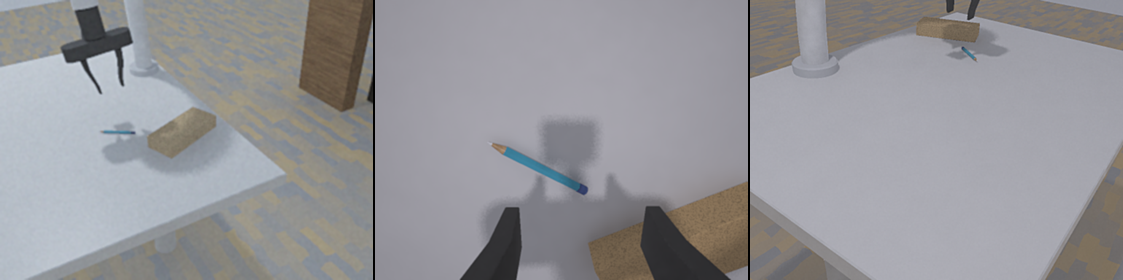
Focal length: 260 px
What is the distance between the camera and the box at x=697, y=222, in centimeters? Reply in plain English.
The camera is separated from the box at x=697, y=222 by 22.3 centimeters.
Quick one: depth of the point at x=744, y=33, in centimeters? Reply in plain English.
The image puts the point at x=744, y=33 at a depth of 17.3 centimeters.
What is the depth value of the pencil at x=539, y=168, in centimeters? Reply in plain English.
The z-distance from the camera to the pencil at x=539, y=168 is 19.6 centimeters.
Estimate the real-world distance between the box at x=697, y=222 and the pencil at x=539, y=168. Use centimeters. Reply in plain English.
The Euclidean distance from the box at x=697, y=222 to the pencil at x=539, y=168 measures 14.5 centimeters.
Distance of the point at x=690, y=157 from the lens, in centimeters? Reply in plain English.
From the lens, the point at x=690, y=157 is about 21.7 centimeters away.
How far apart, point to point, are the point at x=690, y=157 and the point at x=514, y=33, in centimeters? Reply in plain English.
Measured in 3D, the distance from the point at x=690, y=157 to the point at x=514, y=33 is 16.9 centimeters.
Of the point at x=462, y=237 and the point at x=704, y=56, which sits deeper in the scene? Reply in plain English.
Between the point at x=704, y=56 and the point at x=462, y=237, the one that lies farther from the camera is the point at x=462, y=237.
Between the point at x=704, y=56 and the point at x=744, y=33, what's the distance, in centimeters? Reply in plain English.
The direct distance between the point at x=704, y=56 and the point at x=744, y=33 works out to 2.9 centimeters.
